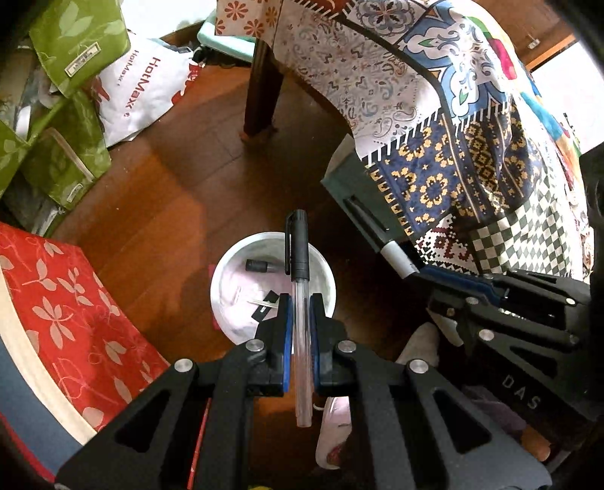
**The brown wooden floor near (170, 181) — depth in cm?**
48.6 cm

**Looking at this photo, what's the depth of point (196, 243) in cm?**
48.4 cm

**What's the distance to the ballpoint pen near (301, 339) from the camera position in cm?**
10.9 cm

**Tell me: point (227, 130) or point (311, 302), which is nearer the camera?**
point (311, 302)

